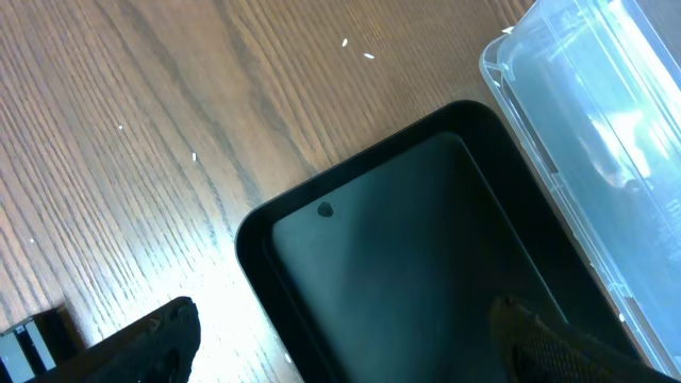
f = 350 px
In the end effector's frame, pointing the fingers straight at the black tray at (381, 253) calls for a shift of 2.8 centimetres to the right and 7.9 centimetres down.
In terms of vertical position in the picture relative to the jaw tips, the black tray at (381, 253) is further up.
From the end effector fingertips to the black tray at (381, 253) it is 16.0 centimetres.
